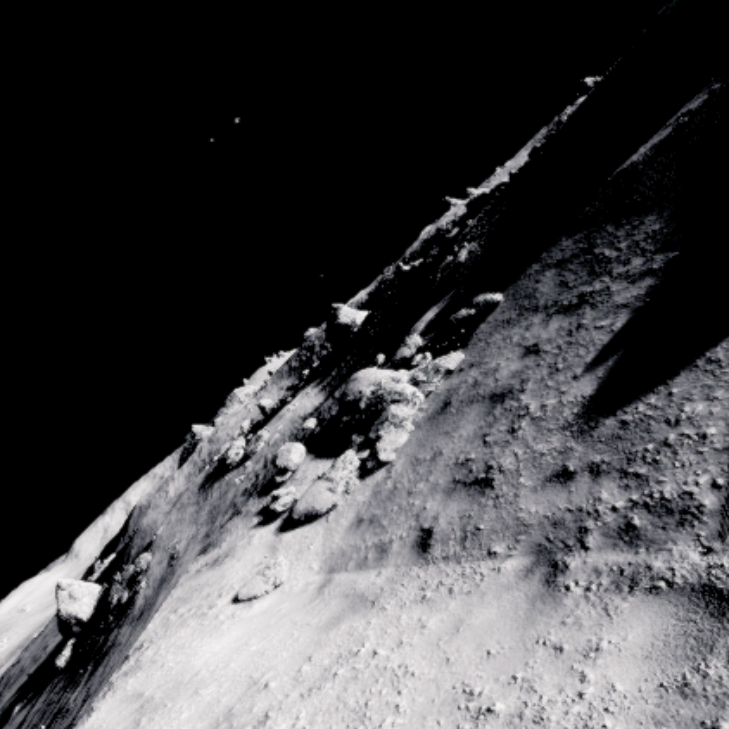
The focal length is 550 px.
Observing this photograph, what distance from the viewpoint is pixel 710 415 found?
5.27 m

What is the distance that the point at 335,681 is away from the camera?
500cm

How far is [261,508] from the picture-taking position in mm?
11910

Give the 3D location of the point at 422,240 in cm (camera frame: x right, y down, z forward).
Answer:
(621, -1382, 6535)

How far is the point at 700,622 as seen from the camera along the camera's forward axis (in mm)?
3400

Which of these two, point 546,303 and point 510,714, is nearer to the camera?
point 510,714

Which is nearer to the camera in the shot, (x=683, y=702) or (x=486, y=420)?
(x=683, y=702)

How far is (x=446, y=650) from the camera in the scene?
4.55 meters

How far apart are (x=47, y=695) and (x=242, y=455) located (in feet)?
60.4

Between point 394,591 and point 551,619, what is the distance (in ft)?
8.19

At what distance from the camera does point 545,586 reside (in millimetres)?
4734

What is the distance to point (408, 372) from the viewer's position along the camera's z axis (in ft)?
42.7

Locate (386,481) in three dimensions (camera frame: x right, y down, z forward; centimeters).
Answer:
(35, 212, 990)

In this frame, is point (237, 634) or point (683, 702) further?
point (237, 634)

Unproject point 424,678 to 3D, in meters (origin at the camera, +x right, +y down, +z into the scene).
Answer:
(0.46, 2.51, 4.32)

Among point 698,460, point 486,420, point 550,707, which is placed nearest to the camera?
point 550,707

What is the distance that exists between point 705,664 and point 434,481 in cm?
540

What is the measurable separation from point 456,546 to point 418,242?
62.7 m

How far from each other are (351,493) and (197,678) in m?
4.64

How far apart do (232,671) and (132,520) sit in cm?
7128

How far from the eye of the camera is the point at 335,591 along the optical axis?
747cm

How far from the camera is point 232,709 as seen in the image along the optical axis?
529cm

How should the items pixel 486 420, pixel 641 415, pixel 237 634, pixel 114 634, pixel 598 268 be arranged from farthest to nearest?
pixel 114 634
pixel 598 268
pixel 486 420
pixel 237 634
pixel 641 415
